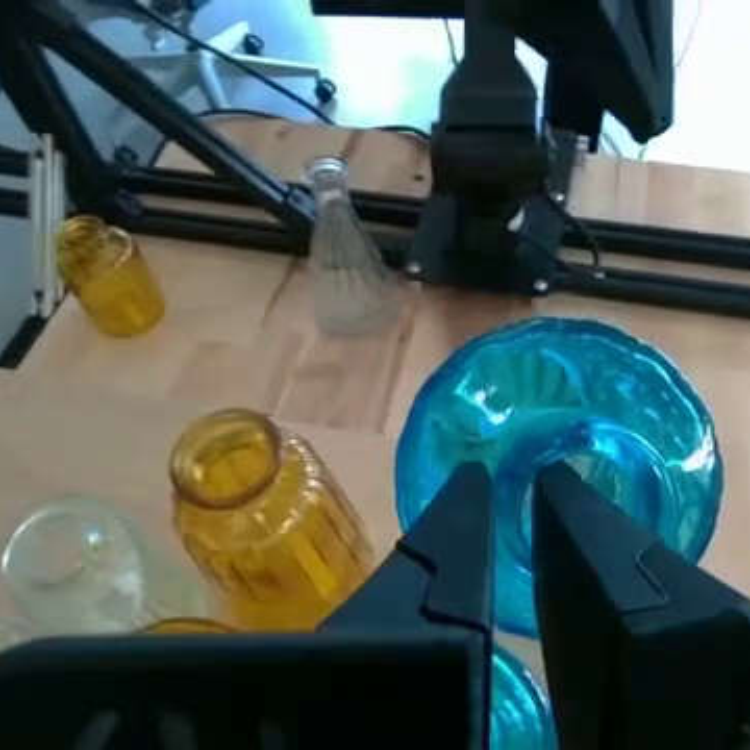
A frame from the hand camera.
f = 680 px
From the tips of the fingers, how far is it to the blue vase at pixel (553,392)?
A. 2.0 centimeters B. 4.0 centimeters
A
